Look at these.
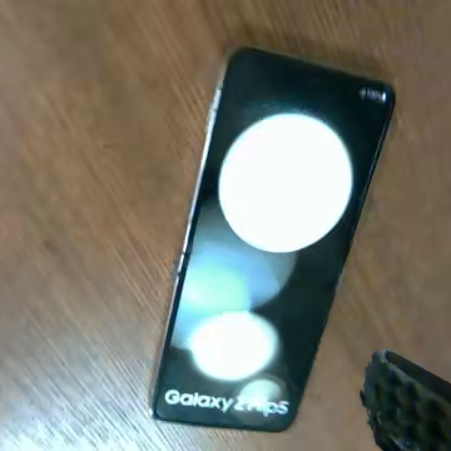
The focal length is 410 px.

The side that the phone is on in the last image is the right.
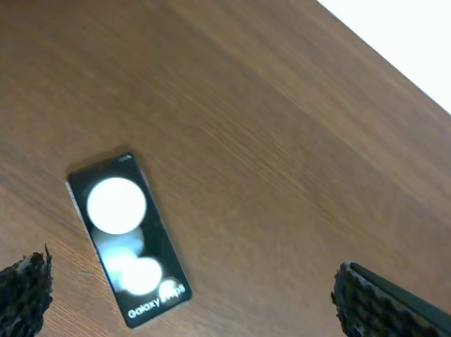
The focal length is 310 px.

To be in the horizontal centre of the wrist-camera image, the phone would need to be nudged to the right.
